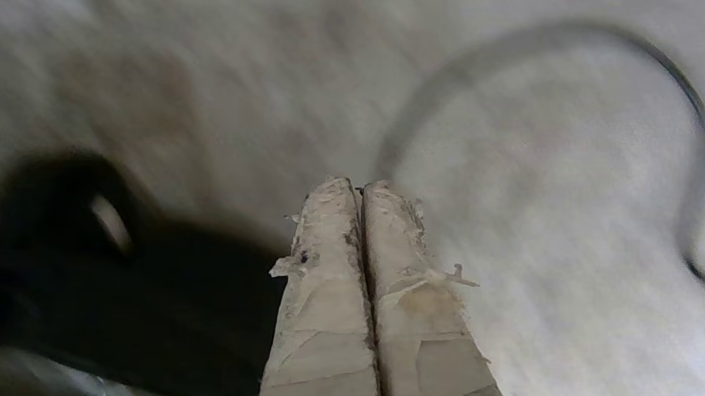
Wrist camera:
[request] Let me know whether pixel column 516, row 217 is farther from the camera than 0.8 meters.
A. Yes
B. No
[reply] B
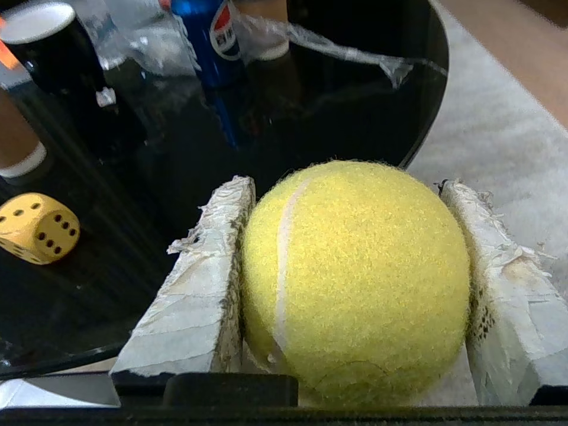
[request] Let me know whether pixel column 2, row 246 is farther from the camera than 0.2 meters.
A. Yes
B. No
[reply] A
